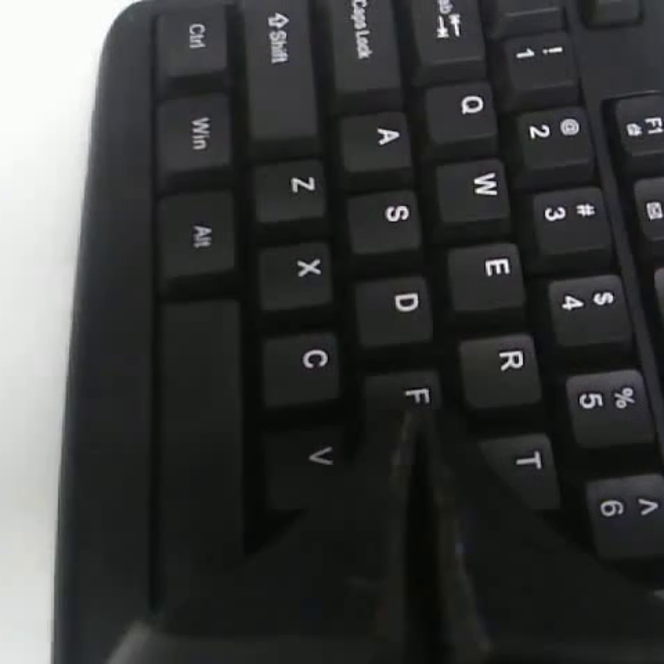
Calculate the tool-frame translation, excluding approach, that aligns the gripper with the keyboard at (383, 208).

Left by 7 millimeters; up by 43 millimeters.

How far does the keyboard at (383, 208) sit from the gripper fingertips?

Roughly 58 millimeters.

